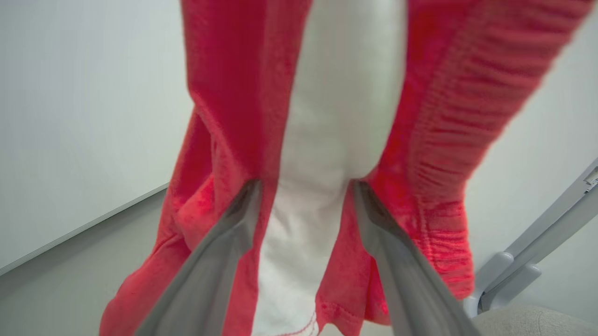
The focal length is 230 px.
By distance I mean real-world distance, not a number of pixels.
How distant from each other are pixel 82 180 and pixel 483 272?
103.1cm

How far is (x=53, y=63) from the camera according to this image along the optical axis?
1.219 feet

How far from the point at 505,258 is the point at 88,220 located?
1050 mm

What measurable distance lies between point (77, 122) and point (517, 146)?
912mm

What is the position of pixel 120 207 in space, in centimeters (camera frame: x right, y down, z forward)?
(-48.5, 6.3, 59.7)

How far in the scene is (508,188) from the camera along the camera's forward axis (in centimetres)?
49.9

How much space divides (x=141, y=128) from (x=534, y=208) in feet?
3.107

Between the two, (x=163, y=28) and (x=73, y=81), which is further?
(x=163, y=28)

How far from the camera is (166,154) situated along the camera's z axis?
0.655m

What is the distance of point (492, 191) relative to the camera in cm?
51.8

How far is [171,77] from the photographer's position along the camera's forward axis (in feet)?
1.878

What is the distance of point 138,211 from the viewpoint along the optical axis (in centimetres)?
69.0

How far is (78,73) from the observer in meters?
0.410

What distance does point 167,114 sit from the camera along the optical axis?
60.4 centimetres

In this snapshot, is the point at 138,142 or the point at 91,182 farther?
the point at 138,142

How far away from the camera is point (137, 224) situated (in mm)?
677

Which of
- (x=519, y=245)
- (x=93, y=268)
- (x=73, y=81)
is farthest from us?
(x=93, y=268)

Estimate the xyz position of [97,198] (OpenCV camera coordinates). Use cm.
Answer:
(-49.4, 3.3, 53.4)

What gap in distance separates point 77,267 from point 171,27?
673mm

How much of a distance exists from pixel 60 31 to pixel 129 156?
280 millimetres

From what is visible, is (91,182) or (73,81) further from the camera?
(91,182)

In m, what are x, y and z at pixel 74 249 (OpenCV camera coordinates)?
(-0.634, 0.184, 0.603)

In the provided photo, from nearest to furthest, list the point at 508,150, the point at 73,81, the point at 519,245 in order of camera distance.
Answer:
the point at 73,81, the point at 508,150, the point at 519,245
